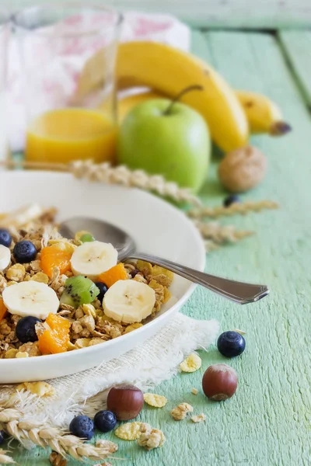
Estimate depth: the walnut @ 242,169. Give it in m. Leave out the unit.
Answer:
0.740
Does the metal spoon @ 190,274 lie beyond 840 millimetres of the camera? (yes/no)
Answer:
no
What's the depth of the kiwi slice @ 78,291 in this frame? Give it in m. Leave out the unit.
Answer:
0.541
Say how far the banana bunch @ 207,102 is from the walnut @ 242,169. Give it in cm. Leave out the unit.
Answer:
8.4
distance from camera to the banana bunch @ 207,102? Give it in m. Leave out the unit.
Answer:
0.795
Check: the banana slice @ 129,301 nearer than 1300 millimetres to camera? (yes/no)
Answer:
yes
